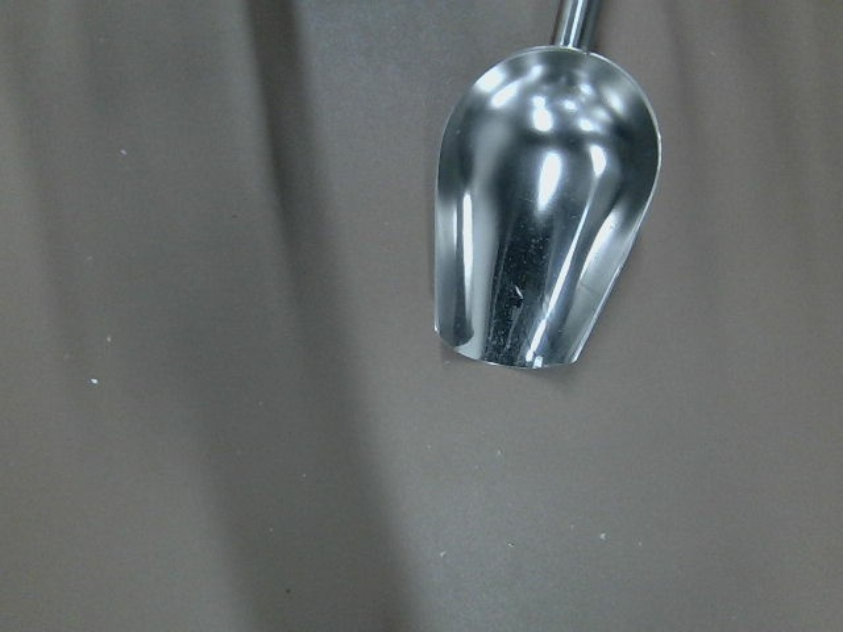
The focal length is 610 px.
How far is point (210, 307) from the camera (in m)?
0.31
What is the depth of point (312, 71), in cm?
30.3
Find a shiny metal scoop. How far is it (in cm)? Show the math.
Pixel: (551, 154)
Opposite edges: (439, 173), (652, 193)
Size in the image = √((652 − 439)² + (193 − 173)²) = 214 px
True size ≈ 9.6 cm
Depth = focal length × true size ÷ size in the image = 610 × 9.6 ÷ 214 = 27.4 cm
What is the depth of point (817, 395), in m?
0.30
